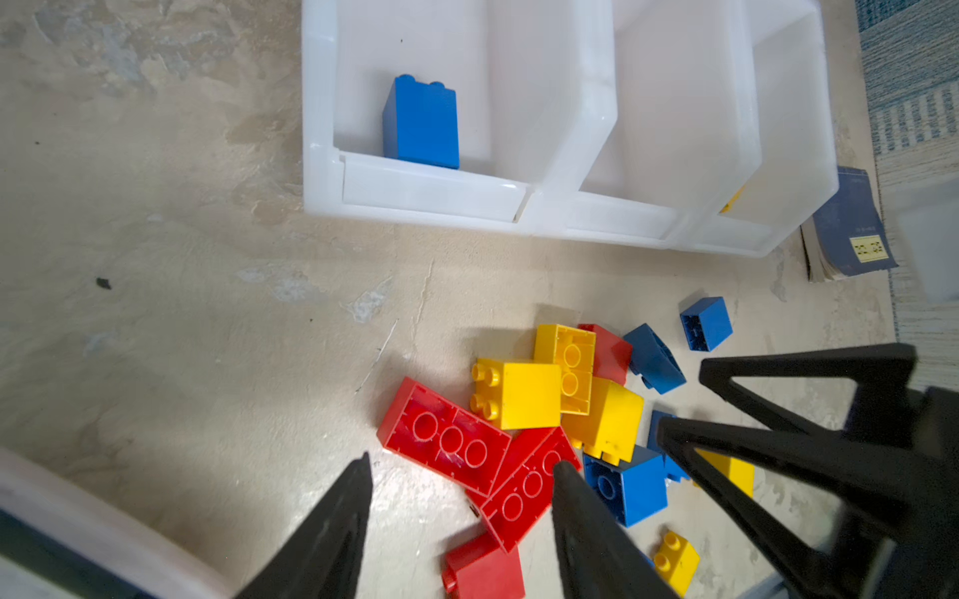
**Question:** Between the blue lego near column 707, row 325 and the yellow brick near column 517, row 388, which would min() with key set to pixel x return, the yellow brick near column 517, row 388 or the blue lego near column 707, row 325? Return JSON.
**Answer:** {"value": "the yellow brick"}

**Question:** Suppose the red lego near column 431, row 431 got nudged directly away from the blue lego near column 707, row 325. Would it move to the right or left in the image? Return JSON.
**Answer:** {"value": "left"}

**Question:** With pixel rows counted downward from the top edge, which has the larger row number, the red lego near column 431, row 431 or the blue lego near column 707, row 325? Return JSON.
**Answer:** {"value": "the red lego"}

